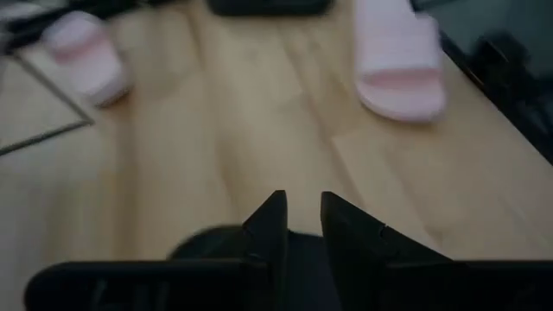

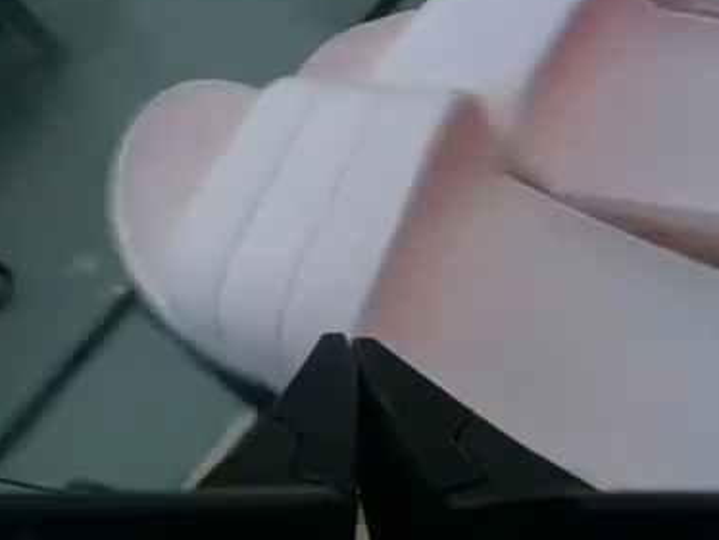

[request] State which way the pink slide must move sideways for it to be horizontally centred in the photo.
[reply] left
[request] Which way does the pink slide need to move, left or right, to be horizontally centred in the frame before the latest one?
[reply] left
